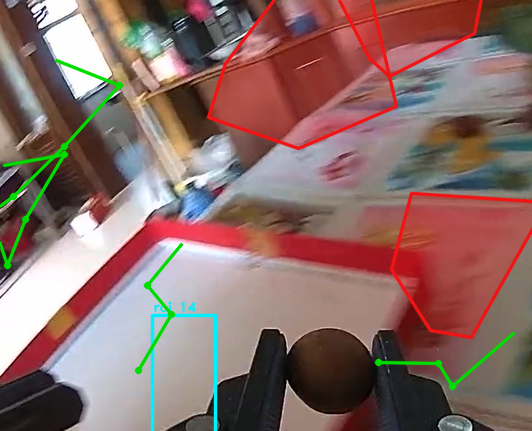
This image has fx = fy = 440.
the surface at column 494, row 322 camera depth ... 0.19 m
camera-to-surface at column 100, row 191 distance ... 3.67 m
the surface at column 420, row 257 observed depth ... 0.21 m
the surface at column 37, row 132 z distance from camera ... 3.85 m
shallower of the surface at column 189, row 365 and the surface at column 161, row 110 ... The surface at column 189, row 365
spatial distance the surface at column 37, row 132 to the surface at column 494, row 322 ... 4.44 m
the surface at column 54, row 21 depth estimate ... 4.49 m
